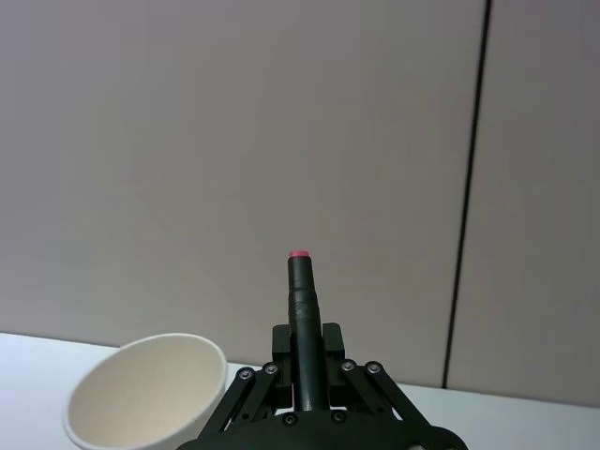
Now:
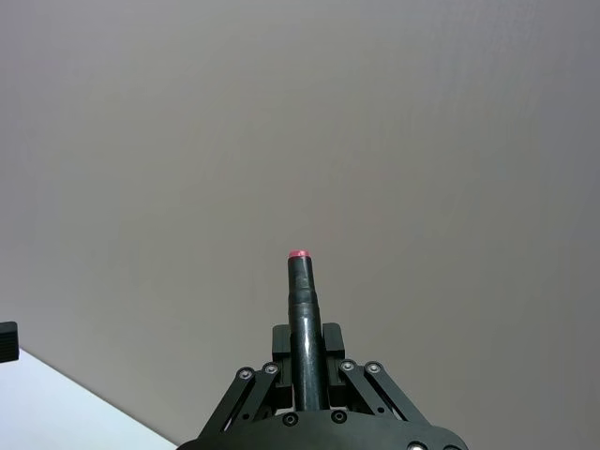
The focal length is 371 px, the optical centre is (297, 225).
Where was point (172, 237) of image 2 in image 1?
[28, 179]
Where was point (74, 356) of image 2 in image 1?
out of view
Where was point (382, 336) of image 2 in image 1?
[227, 203]
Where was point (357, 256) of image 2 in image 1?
[184, 144]
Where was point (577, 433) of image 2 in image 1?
[370, 225]
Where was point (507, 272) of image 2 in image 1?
[294, 120]
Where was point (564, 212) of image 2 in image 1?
[317, 57]
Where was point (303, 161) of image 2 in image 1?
[106, 71]
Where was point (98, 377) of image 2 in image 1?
[27, 323]
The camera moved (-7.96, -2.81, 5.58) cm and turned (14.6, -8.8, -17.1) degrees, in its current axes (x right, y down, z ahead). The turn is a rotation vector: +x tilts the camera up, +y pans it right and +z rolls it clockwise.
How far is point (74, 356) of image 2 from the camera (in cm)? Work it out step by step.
In image 1: out of view, so can't triangulate
Depth ≈ 43.3 cm
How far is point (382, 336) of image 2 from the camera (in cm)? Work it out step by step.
In image 1: (227, 203)
Lens distortion: small
With the camera's turn undone = (227, 203) rotated by (-14.6, 8.8, 17.1) degrees = (279, 286)
Shift in x = 279 - 382 = -103 px
Pixels from centre = 279 - 297 = -18 px
Depth = (focal length · move right - pixels from centre · move ahead) / shift = (371 · (-7.96) - (-18) · 5.58) / (-103) = (-2953.16 - (-100.44)) / (-103) = -2852.72 / (-103) = 27.7 cm
